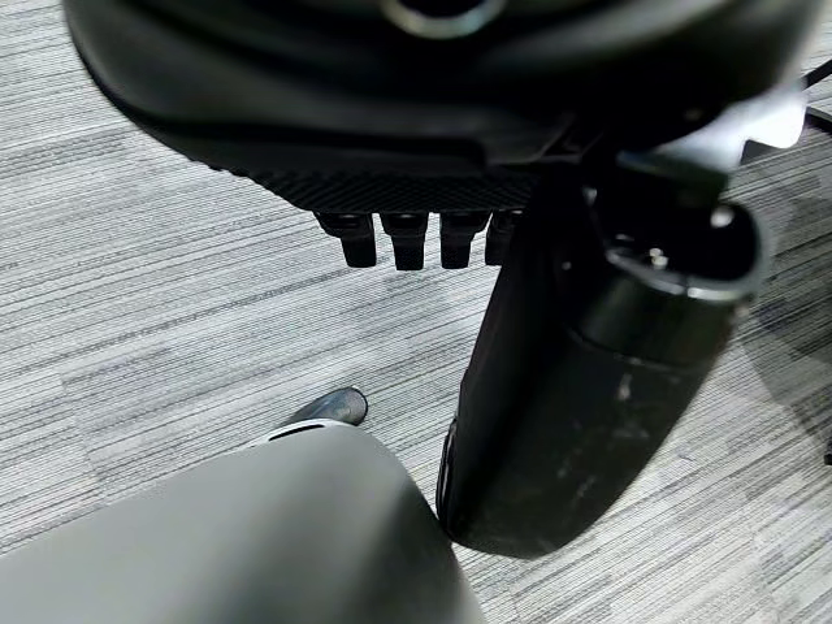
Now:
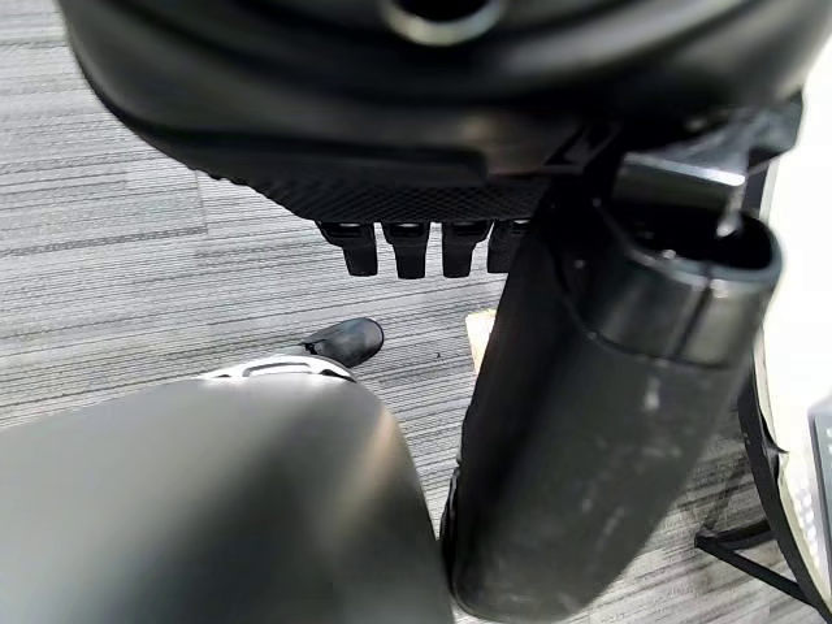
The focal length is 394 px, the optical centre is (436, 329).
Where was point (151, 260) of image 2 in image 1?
[353, 280]
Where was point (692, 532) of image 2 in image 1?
[821, 452]
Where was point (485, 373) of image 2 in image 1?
on the gripper
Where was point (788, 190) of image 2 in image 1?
out of view
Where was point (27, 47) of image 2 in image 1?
hidden
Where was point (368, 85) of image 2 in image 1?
on the gripper
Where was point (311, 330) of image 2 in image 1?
hidden
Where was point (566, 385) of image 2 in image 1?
on the gripper
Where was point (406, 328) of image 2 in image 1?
hidden
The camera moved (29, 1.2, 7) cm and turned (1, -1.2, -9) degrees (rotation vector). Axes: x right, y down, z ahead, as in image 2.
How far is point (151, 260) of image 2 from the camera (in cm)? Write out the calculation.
Same point in image 1: (353, 280)
Lens distortion: small
With the camera's turn undone = (353, 280) rotated by (-1, 1.2, 9) degrees = (370, 275)
Parallax in x = 370 - 151 = 219 px
Pixels from centre = 370 - 436 = -66 px
Depth = (focal length * move right - pixels from centre * move ahead) / parallax = (394 * 29 - (-66) * 7) / 219 = (11426 - (-462)) / 219 = 11888 / 219 = 54.3 cm
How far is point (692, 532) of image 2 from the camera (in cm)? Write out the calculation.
Same point in image 1: (821, 452)
Lens distortion: small
With the camera's turn undone = (821, 452) rotated by (-1, 1.2, 9) degrees = (815, 523)
Parallax in x = 815 - 692 = 123 px
Pixels from centre = 815 - 436 = 379 px
Depth = (focal length * move right - pixels from centre * move ahead) / parallax = (394 * 29 - 379 * 7) / 123 = (11426 - 2653) / 123 = 8773 / 123 = 71.3 cm
